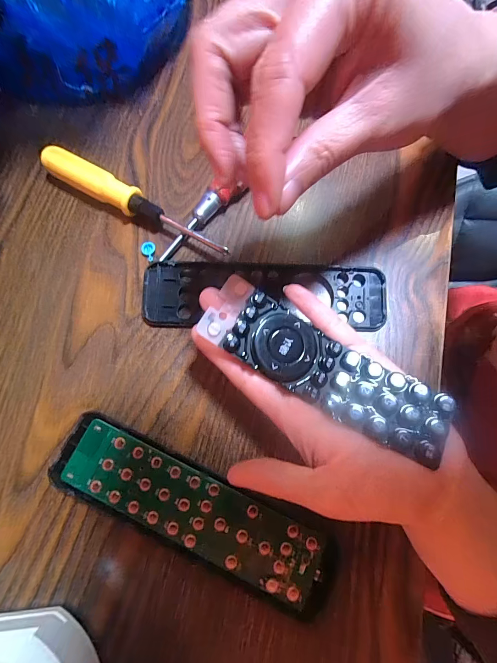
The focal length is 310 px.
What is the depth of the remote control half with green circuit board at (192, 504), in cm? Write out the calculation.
Edge pixels: (66, 439), (331, 584)
Physical size parallel to the image plane ≈ 17.4 cm
Size in pixels = sqrt((331 - 66)^2 + (584 - 439)^2) = 302 px
Depth = focal length * physical size / size in pixels = 310 * 17.4 / 302 = 17.9 cm
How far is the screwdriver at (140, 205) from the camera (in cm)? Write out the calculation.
Edge pixels: (40, 153), (229, 253)
Physical size parallel to the image plane ≈ 15.6 cm
Size in pixels = sqrt((229 - 40)^2 + (253 - 153)^2) = 214 px
Depth = focal length * physical size / size in pixels = 310 * 15.6 / 214 = 22.6 cm
